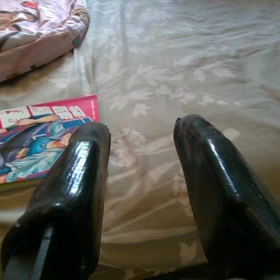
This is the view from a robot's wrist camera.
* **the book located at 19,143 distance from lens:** 0.308 m
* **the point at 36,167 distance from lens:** 0.278 m
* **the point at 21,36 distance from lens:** 0.409 m
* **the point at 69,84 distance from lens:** 0.410 m
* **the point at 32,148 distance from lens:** 0.300 m
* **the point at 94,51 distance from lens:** 0.481 m
